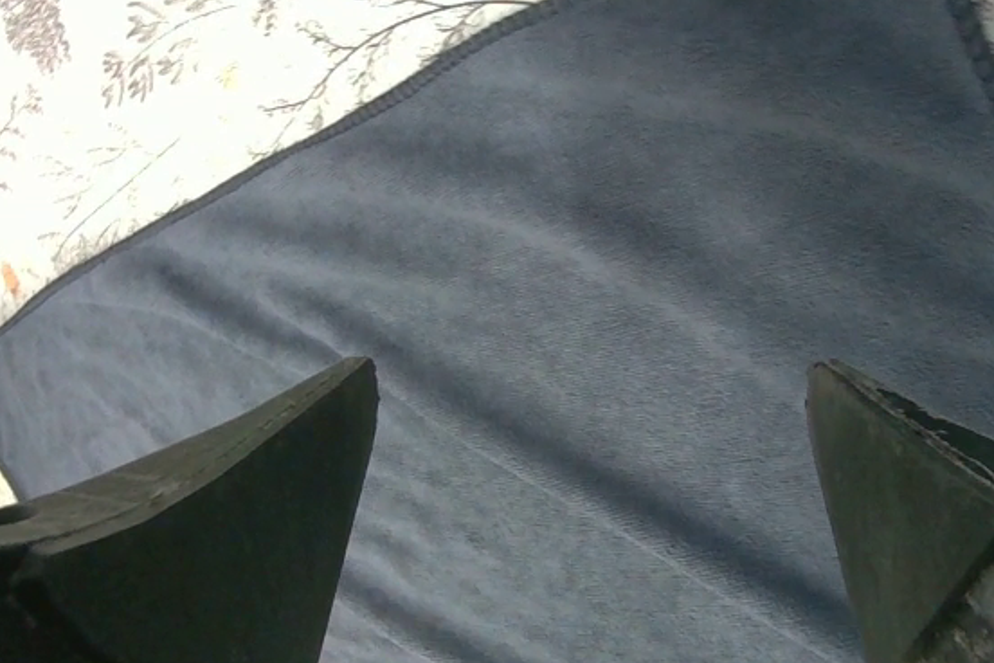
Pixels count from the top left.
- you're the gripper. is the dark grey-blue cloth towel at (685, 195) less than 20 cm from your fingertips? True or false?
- true
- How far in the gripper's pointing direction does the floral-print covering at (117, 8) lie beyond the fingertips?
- approx. 20.1 cm
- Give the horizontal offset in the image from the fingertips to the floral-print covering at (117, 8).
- 19.3 cm to the left
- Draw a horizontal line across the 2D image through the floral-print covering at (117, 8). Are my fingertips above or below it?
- below
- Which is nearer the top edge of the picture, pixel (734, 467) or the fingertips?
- the fingertips
